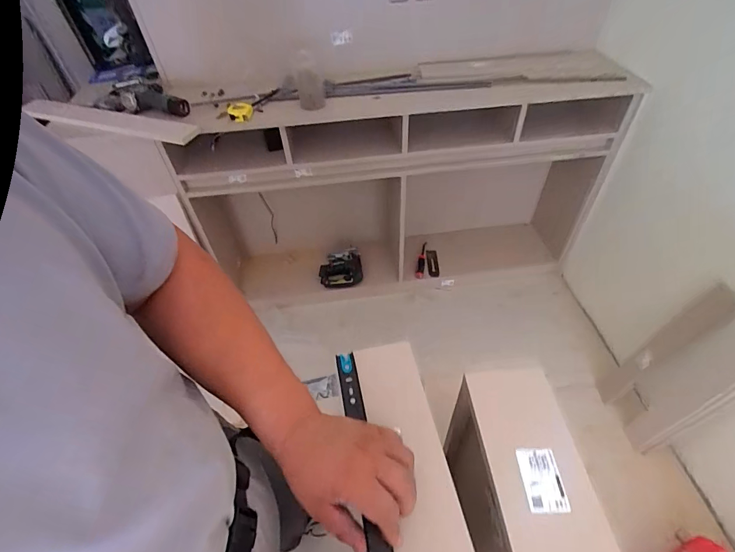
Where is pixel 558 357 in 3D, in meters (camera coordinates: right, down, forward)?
(0.866, 0.372, 1.738)

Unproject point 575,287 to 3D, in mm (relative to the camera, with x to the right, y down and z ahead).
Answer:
(981, 54, 1804)

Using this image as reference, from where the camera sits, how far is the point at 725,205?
1558 millimetres

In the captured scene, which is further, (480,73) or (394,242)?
(394,242)

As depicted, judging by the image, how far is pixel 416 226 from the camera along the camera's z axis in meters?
1.93

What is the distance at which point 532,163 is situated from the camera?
1.43m

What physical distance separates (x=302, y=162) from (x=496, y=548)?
1217mm

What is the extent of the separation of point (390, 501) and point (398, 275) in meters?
1.47

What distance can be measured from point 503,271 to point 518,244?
0.18 meters

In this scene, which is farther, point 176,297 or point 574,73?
point 574,73

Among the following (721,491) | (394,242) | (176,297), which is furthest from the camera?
(394,242)

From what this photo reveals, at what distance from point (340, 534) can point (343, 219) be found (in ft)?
4.96

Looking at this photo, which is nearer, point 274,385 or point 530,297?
point 274,385

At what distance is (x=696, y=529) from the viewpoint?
118.0 cm

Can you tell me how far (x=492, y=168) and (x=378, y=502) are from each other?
1274 mm

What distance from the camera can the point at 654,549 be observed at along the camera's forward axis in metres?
1.21

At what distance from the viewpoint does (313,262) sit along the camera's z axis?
184.3 cm

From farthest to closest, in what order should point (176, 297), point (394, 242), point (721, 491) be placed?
point (394, 242), point (721, 491), point (176, 297)

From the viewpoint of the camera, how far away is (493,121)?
1266 mm

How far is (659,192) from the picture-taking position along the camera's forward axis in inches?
62.52

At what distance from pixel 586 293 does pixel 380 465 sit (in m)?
1.76

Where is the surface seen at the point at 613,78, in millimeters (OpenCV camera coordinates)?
(837, -671, 1302)

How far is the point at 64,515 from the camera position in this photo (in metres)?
0.20
